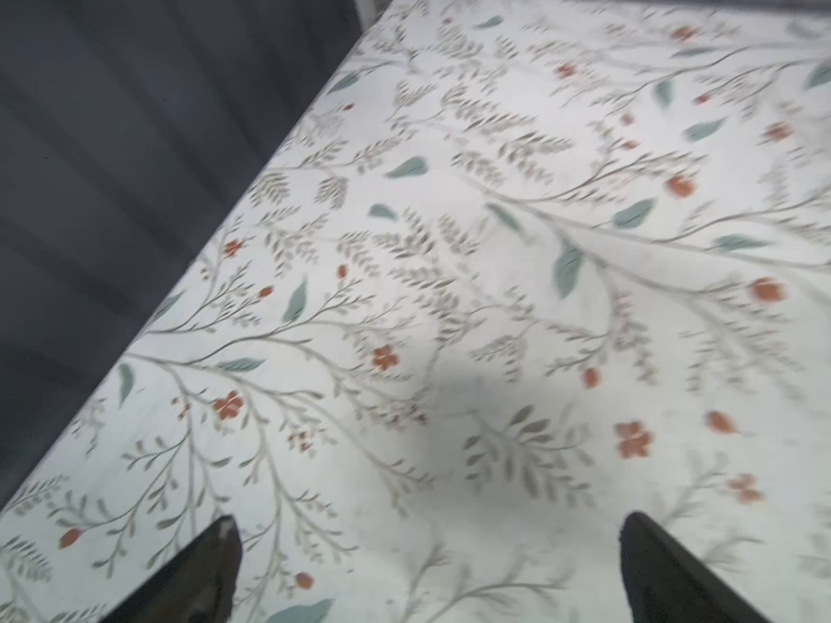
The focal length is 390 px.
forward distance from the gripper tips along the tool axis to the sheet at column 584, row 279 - 5.5 in.
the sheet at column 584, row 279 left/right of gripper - Right.
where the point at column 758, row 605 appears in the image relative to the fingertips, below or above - Below.
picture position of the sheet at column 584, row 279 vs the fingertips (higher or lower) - Higher.
